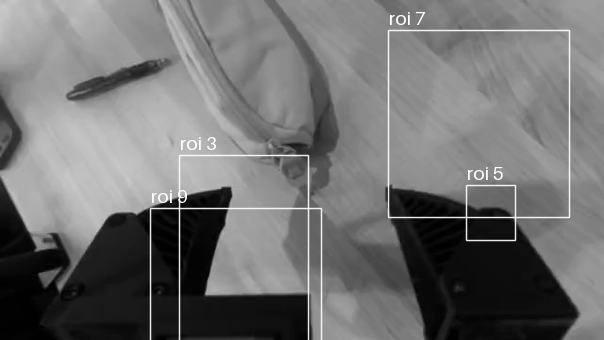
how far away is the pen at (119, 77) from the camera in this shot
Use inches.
14.0in
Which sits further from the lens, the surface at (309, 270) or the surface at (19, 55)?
the surface at (19, 55)
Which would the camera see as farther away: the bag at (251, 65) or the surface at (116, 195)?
the surface at (116, 195)
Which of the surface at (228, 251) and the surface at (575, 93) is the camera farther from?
the surface at (228, 251)
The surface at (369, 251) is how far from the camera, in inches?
10.1in
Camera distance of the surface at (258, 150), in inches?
9.3in
